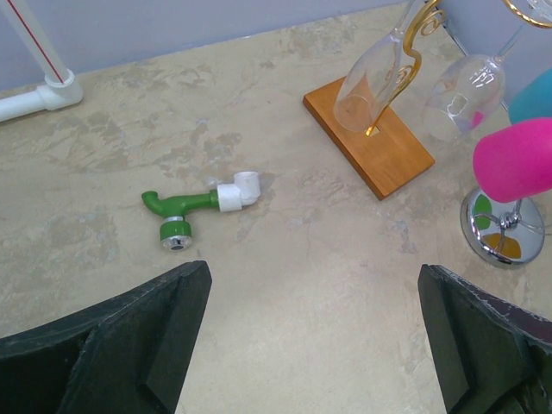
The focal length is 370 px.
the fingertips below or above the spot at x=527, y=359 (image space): above
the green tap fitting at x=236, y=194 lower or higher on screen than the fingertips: higher
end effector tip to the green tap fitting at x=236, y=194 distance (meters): 0.37
